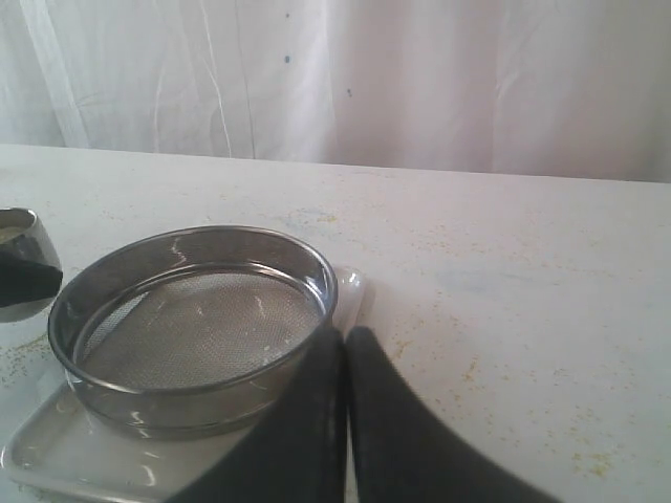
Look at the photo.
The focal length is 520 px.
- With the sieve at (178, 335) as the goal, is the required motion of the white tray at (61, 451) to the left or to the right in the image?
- right
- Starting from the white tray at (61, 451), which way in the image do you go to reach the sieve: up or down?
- up
